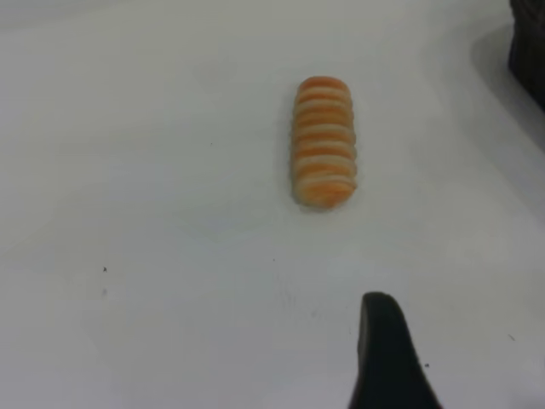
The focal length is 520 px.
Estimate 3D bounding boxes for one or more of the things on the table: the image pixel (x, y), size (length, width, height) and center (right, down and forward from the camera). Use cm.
- orange striped bread roll: [324, 169], [13.8, 6.1, 4.2], [5.1, -6.0, 53.2] cm

